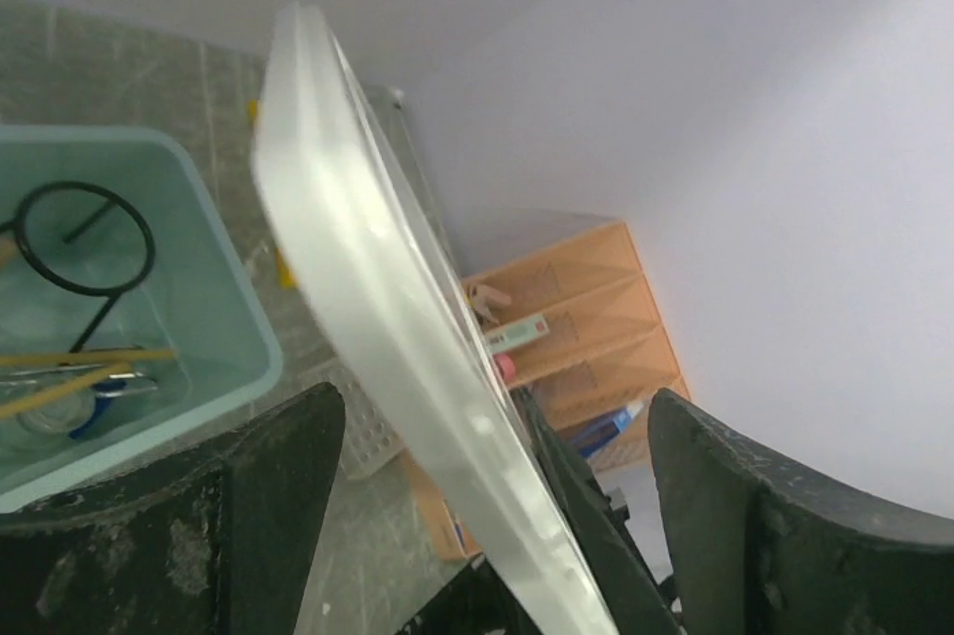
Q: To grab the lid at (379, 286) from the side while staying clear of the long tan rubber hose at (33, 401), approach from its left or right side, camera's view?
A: right
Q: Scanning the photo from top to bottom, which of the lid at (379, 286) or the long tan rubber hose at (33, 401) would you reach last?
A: the long tan rubber hose
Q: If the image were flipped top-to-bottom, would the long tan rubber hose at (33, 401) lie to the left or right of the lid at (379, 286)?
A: left
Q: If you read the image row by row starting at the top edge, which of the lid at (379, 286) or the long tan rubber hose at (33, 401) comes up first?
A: the lid
